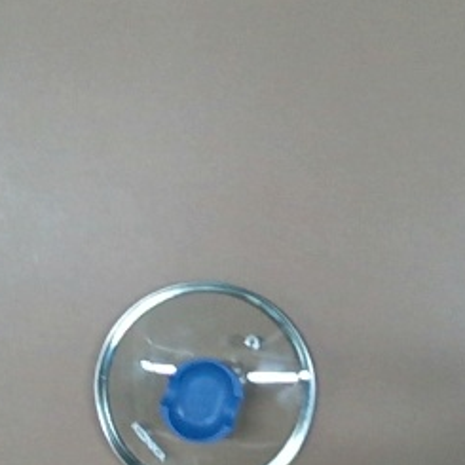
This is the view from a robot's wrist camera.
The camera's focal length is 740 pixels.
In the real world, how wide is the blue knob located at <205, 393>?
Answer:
~5.7 cm
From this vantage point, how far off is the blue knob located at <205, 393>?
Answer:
~52.9 cm
